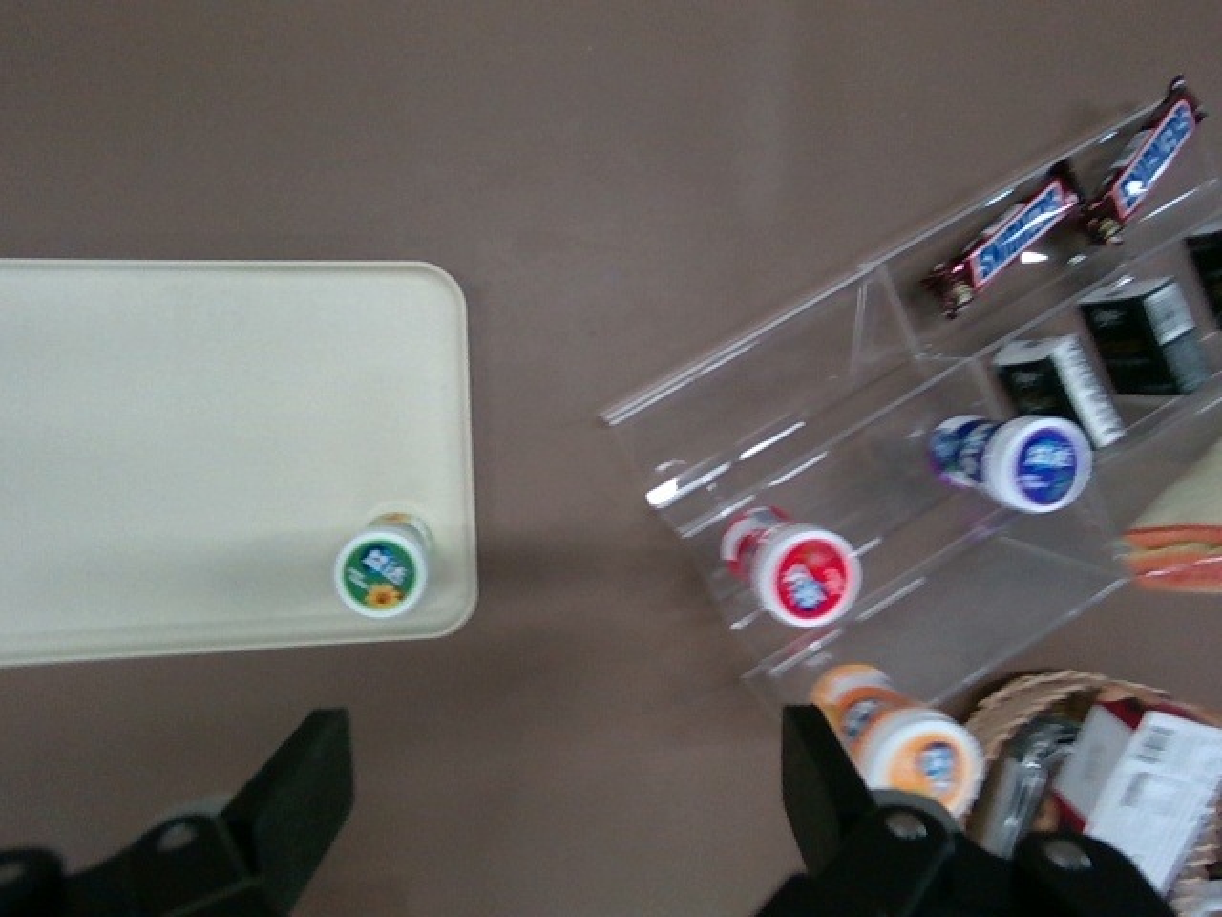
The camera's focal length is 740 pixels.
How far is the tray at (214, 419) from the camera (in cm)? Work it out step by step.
Real size ≈ 26.7 cm
Opposite edges: (238, 262), (238, 648)
Size in pixels = 648 - 262 = 386 px
Depth = focal length × real size / size in pixels = 740 × 26.7 / 386 = 51.2 cm
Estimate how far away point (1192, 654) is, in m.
0.64
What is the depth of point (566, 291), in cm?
53.0
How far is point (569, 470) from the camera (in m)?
0.54
